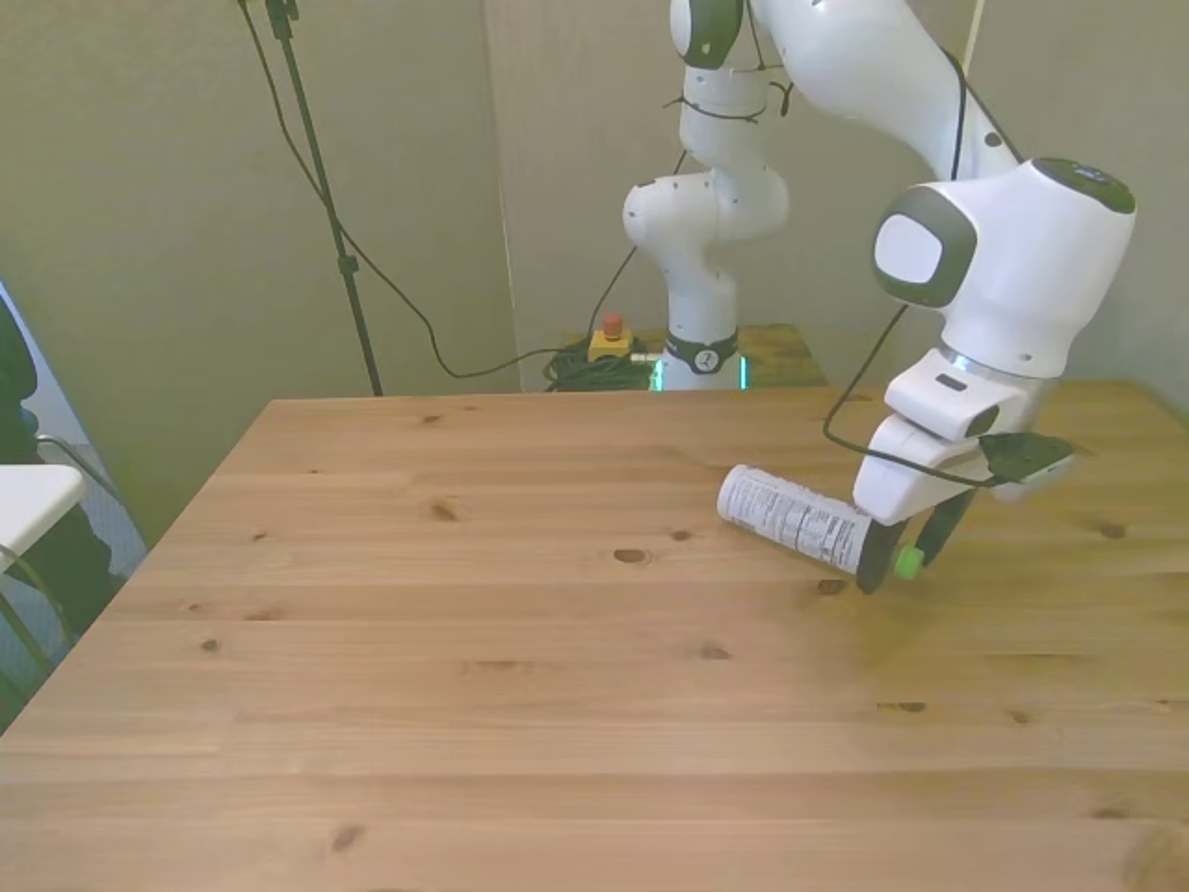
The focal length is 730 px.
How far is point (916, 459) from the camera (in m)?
0.51
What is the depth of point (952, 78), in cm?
63.3
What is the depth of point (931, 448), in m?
0.51
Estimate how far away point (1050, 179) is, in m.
0.47
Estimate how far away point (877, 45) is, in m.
0.62
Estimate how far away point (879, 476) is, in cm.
53.5
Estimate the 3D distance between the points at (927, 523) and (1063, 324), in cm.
23.3
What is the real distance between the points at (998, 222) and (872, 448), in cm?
17.5
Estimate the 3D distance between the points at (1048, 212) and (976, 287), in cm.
6.3
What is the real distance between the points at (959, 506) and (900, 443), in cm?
16.0
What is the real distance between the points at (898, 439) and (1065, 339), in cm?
12.7
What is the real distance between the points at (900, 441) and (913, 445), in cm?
0.9
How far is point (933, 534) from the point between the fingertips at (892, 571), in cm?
5.1
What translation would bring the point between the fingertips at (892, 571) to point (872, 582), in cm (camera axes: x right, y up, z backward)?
-3.3, -0.3, 3.9
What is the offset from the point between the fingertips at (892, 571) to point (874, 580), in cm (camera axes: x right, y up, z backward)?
-3.3, -0.1, 4.2
